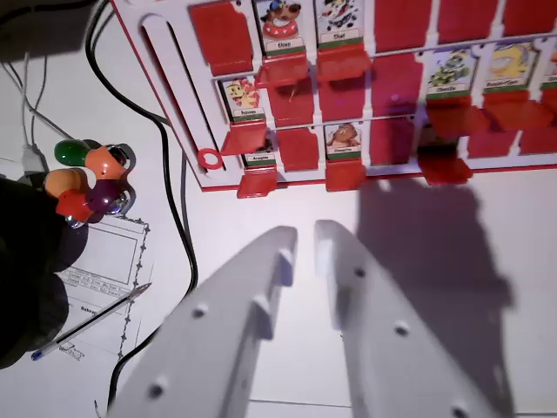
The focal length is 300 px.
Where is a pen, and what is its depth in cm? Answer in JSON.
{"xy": [49, 347], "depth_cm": 28.6}
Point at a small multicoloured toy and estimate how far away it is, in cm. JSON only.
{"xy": [80, 200], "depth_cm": 25.7}
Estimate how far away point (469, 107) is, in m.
0.181
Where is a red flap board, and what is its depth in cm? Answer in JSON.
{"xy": [221, 28], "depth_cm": 16.5}
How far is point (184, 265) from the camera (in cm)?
26.2
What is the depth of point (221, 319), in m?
0.062
